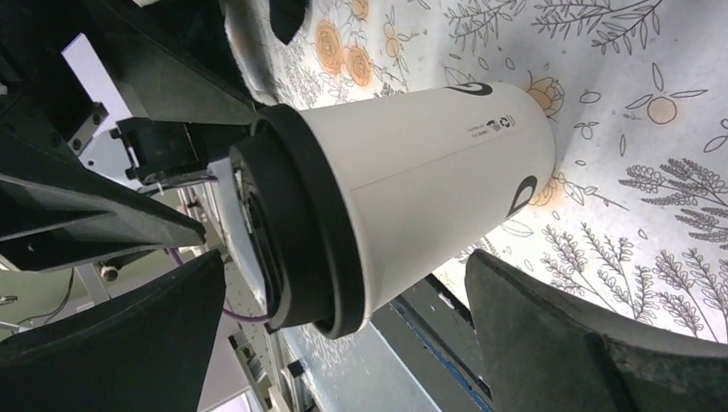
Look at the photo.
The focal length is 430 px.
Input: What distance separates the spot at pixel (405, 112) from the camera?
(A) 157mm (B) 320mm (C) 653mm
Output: (A) 157mm
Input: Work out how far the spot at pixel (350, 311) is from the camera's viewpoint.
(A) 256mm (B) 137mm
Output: (B) 137mm
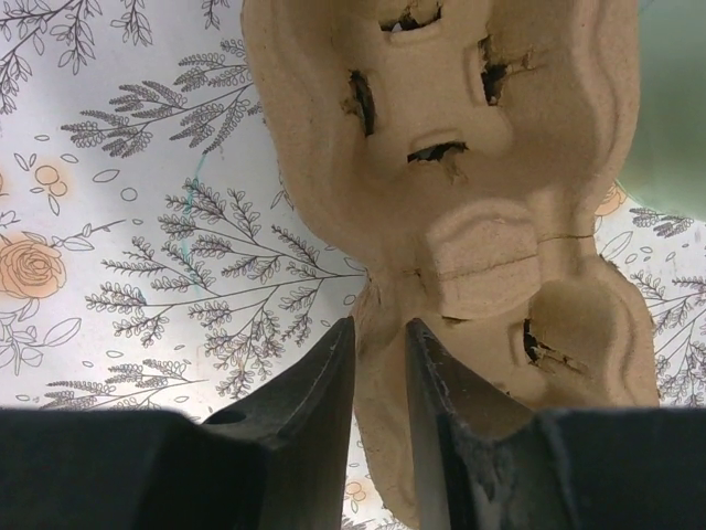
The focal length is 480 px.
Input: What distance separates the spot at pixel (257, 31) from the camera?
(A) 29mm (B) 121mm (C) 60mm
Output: (B) 121mm
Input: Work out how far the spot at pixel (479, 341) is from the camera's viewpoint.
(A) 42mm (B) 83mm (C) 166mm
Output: (C) 166mm
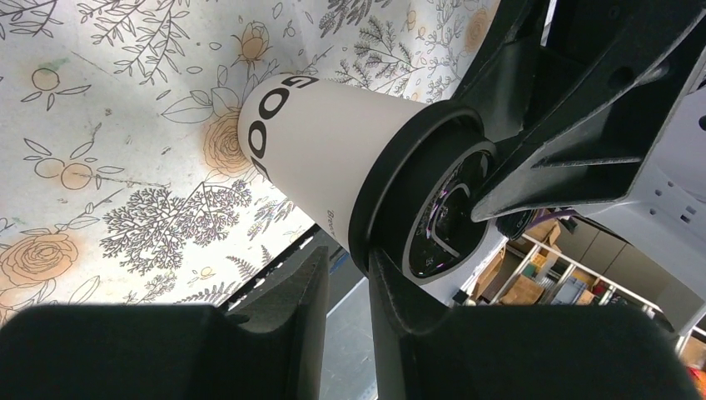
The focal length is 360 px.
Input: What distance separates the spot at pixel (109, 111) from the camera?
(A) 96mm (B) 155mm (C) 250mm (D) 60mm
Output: (B) 155mm
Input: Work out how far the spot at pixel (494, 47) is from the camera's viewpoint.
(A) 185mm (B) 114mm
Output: (A) 185mm
